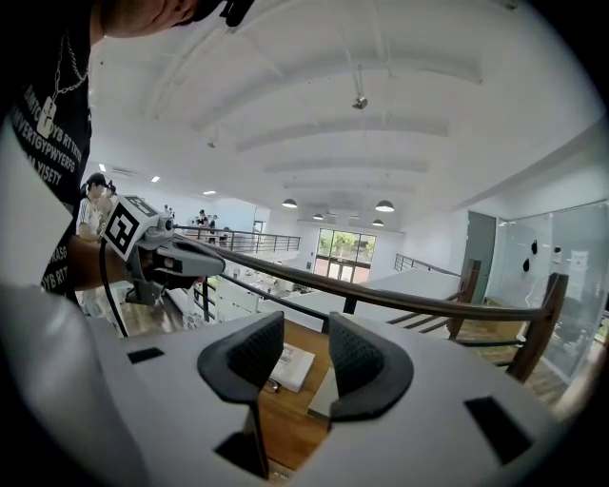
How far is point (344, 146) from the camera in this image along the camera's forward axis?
3442mm

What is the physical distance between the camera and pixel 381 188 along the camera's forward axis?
508.6 cm

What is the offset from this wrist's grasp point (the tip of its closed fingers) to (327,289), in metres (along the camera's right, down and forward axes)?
(0.131, 0.209, 0.668)

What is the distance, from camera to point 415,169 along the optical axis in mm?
3329

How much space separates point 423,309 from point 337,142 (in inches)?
163.79

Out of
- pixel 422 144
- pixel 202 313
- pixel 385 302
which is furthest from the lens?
pixel 422 144

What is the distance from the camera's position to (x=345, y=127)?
8.935 ft

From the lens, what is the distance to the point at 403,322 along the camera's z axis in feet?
5.913

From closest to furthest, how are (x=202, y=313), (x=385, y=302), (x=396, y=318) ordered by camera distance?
(x=385, y=302) → (x=202, y=313) → (x=396, y=318)

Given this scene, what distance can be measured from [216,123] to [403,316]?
5754mm

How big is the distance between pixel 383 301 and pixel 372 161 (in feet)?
14.727

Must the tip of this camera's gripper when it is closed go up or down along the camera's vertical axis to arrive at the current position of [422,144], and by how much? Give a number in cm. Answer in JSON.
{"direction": "up", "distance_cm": 243.0}

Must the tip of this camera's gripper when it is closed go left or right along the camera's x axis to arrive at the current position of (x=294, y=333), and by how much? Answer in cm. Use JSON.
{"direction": "left", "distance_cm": 5.4}

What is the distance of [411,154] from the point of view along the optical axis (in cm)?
297.4

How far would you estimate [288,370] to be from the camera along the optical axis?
1.366 feet

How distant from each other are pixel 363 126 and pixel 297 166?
261.7 cm

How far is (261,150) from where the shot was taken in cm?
413.6

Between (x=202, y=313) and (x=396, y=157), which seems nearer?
(x=202, y=313)

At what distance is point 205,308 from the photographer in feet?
4.528

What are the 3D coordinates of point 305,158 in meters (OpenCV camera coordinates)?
(0.008, -2.795, 4.342)

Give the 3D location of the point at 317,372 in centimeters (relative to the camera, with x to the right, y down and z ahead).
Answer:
(4.7, 52.0, 45.8)

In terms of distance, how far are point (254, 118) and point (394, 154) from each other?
3.764 metres

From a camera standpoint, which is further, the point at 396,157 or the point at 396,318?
the point at 396,157

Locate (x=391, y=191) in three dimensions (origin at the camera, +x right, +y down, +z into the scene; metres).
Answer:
(3.336, -1.991, 4.920)

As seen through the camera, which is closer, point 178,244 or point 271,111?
point 178,244

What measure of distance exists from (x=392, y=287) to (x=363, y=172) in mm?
4015

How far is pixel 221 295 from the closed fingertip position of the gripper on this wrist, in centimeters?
106.6
